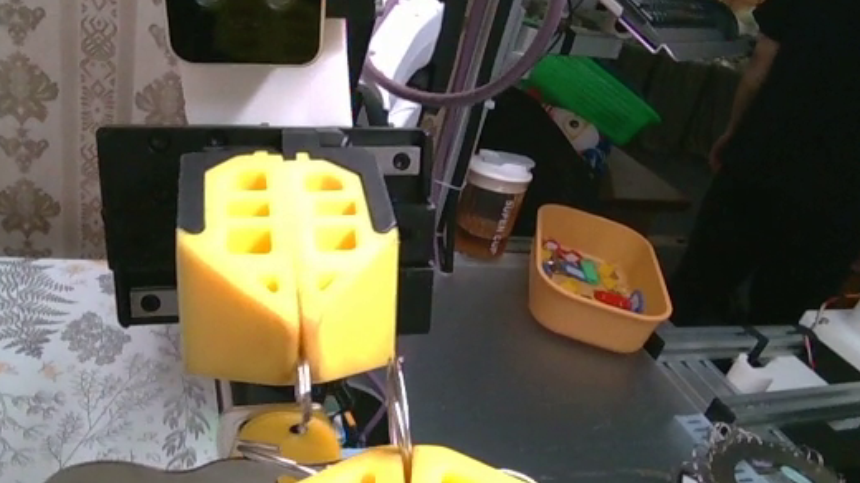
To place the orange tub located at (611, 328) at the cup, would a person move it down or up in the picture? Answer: Up.
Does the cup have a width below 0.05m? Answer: No.
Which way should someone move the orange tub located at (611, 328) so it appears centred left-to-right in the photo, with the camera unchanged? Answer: Left.
